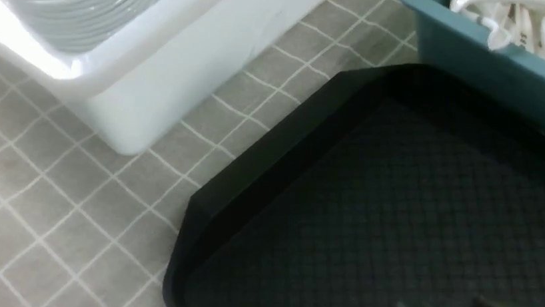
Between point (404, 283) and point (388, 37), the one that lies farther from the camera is point (388, 37).
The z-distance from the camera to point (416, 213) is 47.4cm.
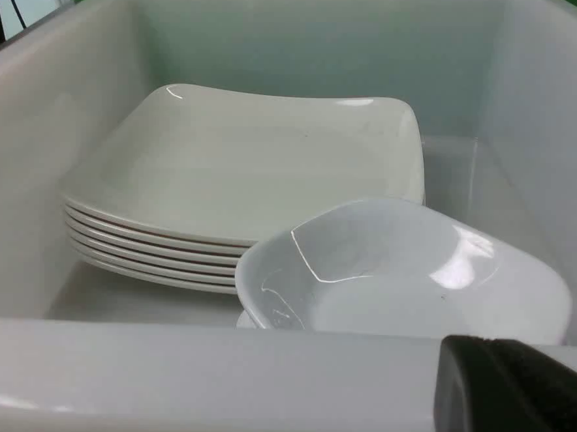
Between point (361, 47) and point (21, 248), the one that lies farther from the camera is point (361, 47).
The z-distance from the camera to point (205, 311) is 36.7cm.
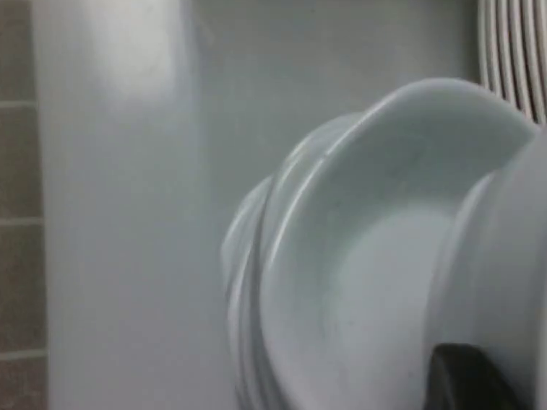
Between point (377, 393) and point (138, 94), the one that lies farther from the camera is point (377, 393).
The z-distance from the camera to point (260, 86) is 29.0cm.
